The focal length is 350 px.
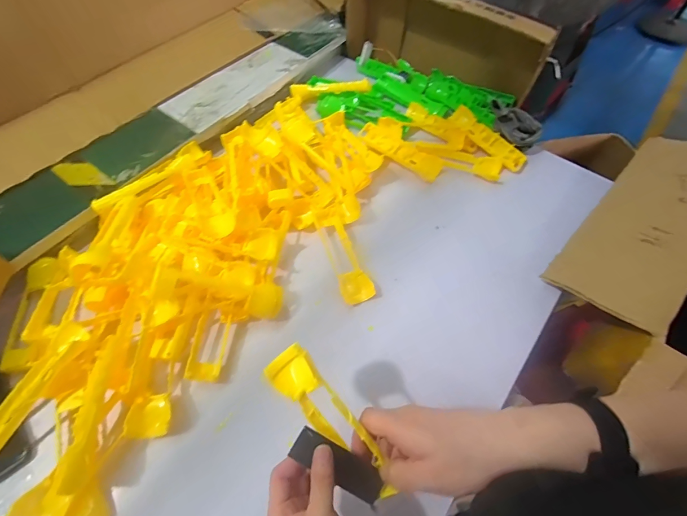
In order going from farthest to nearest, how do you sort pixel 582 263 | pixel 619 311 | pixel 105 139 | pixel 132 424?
pixel 105 139, pixel 582 263, pixel 619 311, pixel 132 424

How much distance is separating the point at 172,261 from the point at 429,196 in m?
0.433

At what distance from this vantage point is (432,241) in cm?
58.9

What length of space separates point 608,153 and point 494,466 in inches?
39.72

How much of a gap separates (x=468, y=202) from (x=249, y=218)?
38.5 cm

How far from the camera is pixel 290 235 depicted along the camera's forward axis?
58.4 centimetres

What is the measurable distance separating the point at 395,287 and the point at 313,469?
291 millimetres

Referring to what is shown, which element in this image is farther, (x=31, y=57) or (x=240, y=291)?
(x=31, y=57)

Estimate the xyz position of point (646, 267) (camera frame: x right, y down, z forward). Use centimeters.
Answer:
(42.3, 1.4, 48.5)

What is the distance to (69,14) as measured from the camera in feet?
2.137

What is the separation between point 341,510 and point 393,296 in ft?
0.910

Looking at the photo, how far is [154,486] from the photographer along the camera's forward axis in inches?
16.48

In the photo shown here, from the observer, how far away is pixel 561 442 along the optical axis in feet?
0.923

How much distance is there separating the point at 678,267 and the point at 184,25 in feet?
3.401

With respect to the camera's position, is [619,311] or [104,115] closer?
[619,311]

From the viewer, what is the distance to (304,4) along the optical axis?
81.4cm

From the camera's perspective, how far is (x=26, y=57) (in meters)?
0.626

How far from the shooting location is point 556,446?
28.1 centimetres

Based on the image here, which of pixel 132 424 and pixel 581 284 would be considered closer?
pixel 132 424

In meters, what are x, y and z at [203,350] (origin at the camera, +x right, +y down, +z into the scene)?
(-0.195, 0.129, 0.484)

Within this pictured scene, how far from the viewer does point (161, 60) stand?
2.505 ft

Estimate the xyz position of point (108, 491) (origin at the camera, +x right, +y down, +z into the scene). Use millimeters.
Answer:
(-275, 273, 407)

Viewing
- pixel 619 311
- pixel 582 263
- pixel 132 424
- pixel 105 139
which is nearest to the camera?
pixel 132 424
